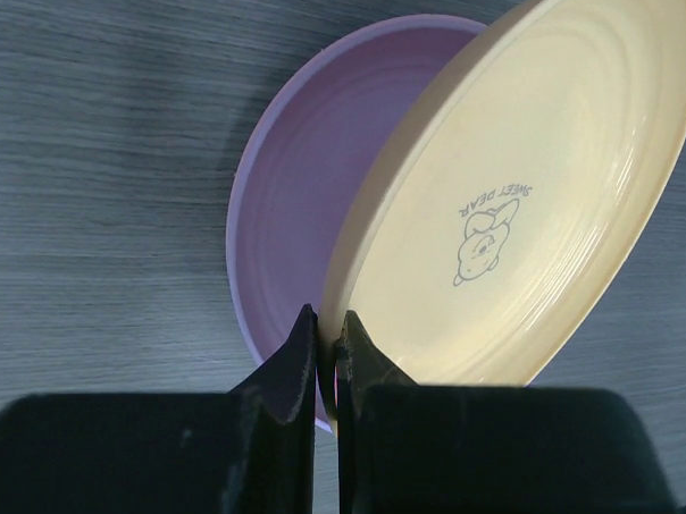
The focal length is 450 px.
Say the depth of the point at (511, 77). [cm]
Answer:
Approximately 14.8 cm
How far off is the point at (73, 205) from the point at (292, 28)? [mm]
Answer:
Approximately 119 mm
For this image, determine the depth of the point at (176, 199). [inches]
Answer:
Approximately 7.6 in
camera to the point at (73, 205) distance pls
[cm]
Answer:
Approximately 18.0 cm
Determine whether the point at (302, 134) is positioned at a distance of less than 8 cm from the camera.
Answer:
No
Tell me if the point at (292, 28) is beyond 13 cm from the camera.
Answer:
Yes
